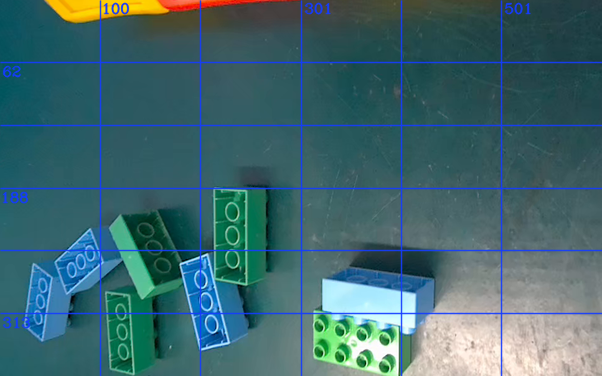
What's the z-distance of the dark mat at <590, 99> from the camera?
approximately 192 mm
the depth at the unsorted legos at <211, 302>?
approximately 338 mm
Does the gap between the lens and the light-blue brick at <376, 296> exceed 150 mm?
yes
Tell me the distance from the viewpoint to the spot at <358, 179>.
approximately 281 mm
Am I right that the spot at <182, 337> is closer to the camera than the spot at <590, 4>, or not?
no
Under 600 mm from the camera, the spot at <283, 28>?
yes
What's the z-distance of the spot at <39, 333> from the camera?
approximately 477 mm
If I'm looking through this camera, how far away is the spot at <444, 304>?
approximately 248 mm
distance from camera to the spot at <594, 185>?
approximately 192 mm
